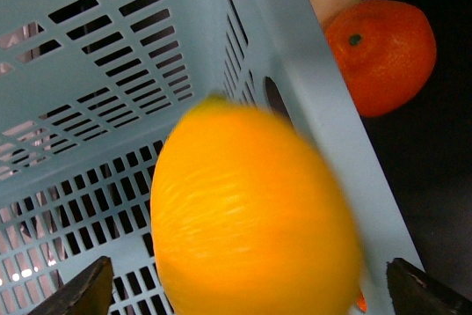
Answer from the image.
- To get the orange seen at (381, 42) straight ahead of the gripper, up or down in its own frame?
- up
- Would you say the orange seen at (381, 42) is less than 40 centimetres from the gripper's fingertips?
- yep
